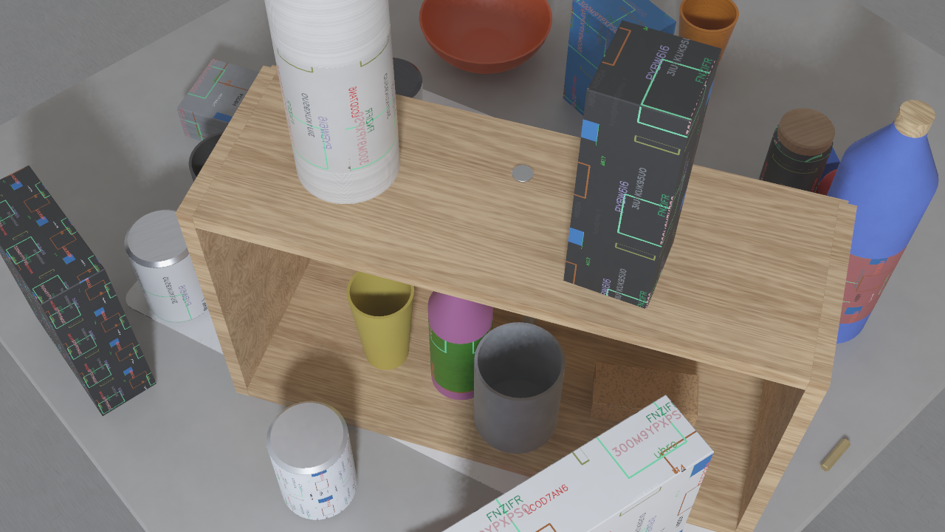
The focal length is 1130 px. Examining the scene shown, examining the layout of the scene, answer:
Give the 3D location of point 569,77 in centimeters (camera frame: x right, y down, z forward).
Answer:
(11.8, -22.9, 137.8)

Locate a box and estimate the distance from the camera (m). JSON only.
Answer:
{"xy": [214, 99], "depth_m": 1.345}

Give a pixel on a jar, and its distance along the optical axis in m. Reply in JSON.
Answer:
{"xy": [799, 150], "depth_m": 1.197}

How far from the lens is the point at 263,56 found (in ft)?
4.78

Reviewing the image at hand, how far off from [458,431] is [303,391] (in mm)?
166

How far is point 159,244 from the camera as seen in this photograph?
1.14 metres

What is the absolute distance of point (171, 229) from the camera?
1155 mm

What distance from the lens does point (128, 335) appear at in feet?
3.59

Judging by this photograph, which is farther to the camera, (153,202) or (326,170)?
(153,202)

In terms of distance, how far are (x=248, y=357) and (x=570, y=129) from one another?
499 mm

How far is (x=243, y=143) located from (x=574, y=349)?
0.42 metres

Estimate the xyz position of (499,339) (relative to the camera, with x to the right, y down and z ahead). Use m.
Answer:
(0.026, 0.071, 1.088)

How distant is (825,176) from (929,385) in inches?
10.22

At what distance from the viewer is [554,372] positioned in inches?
43.31

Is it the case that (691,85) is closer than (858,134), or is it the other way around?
(691,85)

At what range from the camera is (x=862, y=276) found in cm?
110.5

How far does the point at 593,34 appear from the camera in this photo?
4.223 ft

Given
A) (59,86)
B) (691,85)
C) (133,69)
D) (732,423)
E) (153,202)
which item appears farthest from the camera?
(59,86)

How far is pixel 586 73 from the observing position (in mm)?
1342
